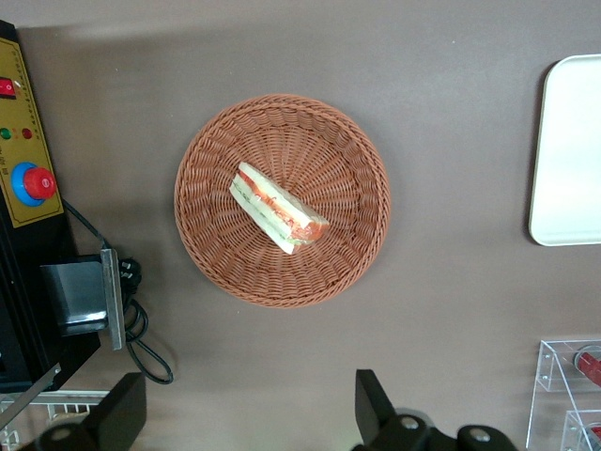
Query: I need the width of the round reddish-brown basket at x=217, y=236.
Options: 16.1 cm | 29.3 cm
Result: 29.3 cm
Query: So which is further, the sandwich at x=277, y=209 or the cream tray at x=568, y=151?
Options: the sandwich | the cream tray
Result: the cream tray
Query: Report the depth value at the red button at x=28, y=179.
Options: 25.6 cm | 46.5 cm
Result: 46.5 cm
